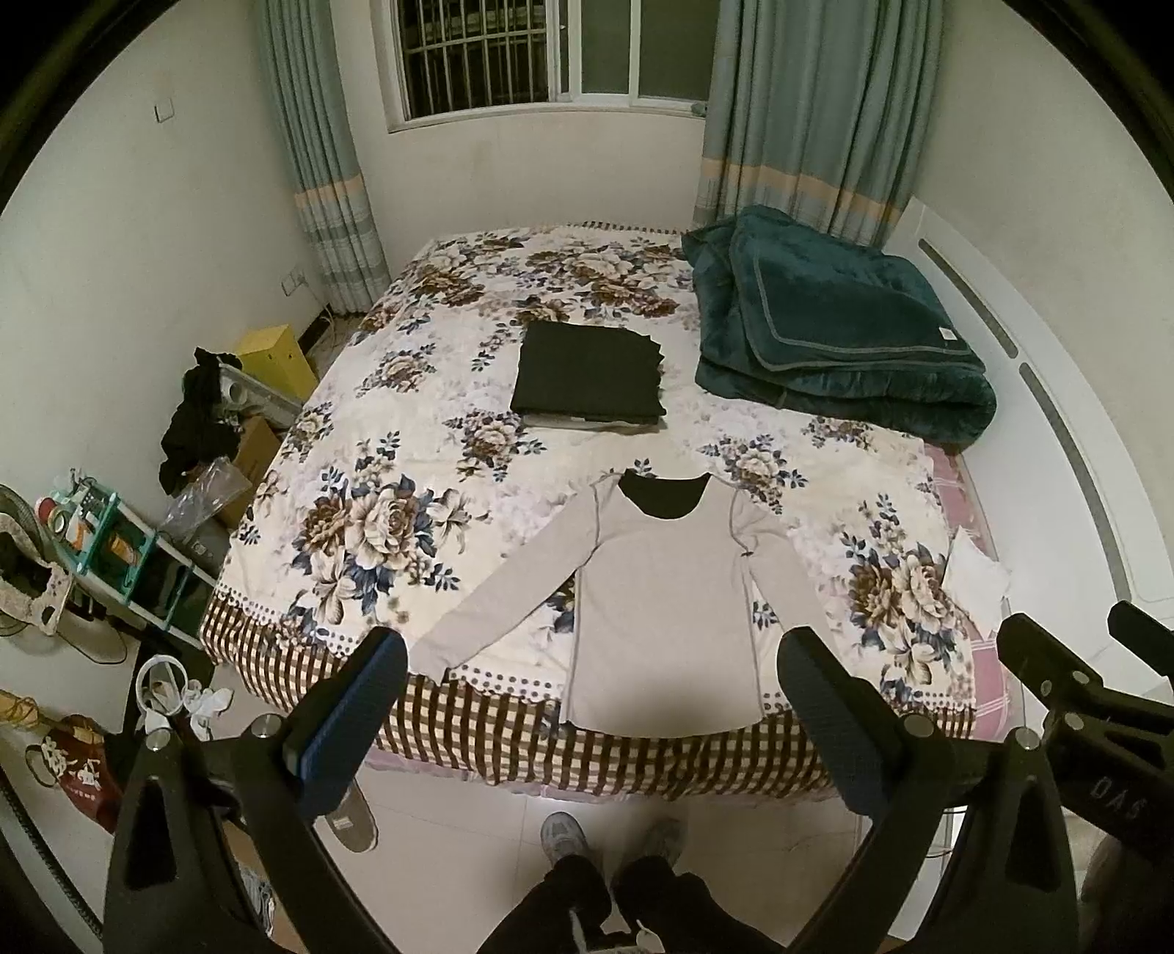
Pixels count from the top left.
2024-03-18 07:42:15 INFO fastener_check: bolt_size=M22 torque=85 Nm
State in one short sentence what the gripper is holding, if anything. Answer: The gripper isn't holding anything.
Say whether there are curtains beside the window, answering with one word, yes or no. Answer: Yes
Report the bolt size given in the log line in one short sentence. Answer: The bolt size in the log is M22.
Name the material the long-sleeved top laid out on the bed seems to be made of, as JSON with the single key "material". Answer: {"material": "fabric"}
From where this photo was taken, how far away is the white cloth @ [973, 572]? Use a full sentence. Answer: The distance between the lens and the white cloth @ [973, 572] is 71.0 cm.
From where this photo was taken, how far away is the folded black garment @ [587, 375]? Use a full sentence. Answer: The distance from the camera to the folded black garment @ [587, 375] comes out to 94.2 cm.
